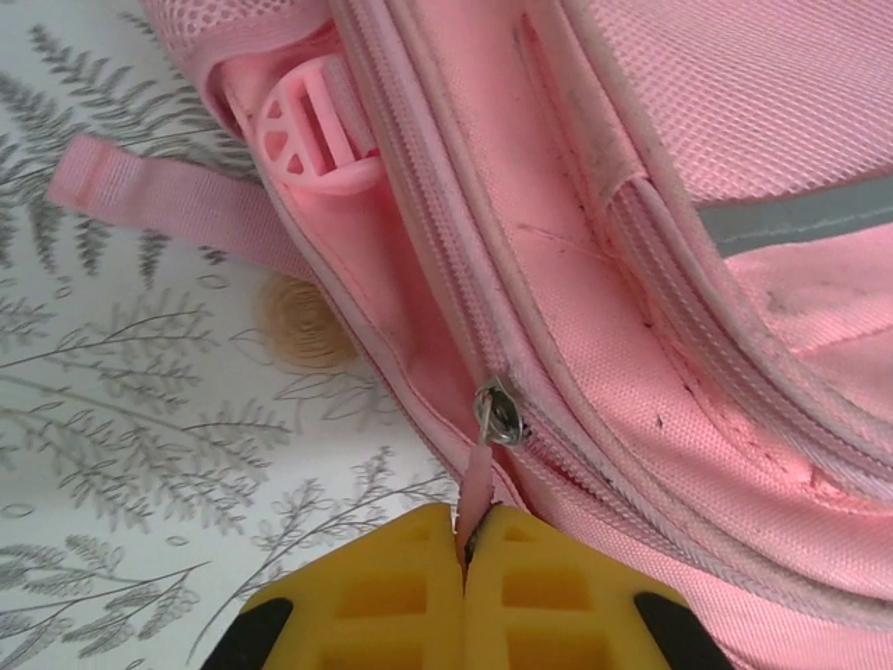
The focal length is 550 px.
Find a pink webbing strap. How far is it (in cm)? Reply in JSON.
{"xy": [154, 197], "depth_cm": 18.2}
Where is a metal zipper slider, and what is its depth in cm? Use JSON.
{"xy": [498, 413], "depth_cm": 10.5}
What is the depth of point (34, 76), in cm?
18.6
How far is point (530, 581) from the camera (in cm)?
7.1
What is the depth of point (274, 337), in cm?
18.4
